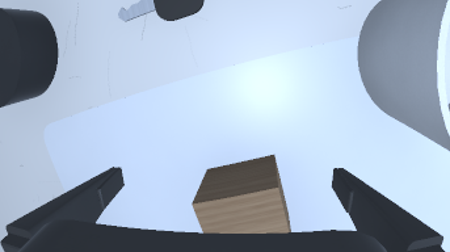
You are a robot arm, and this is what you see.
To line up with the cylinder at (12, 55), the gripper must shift left.
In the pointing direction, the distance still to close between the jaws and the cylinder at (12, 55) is 5 mm.
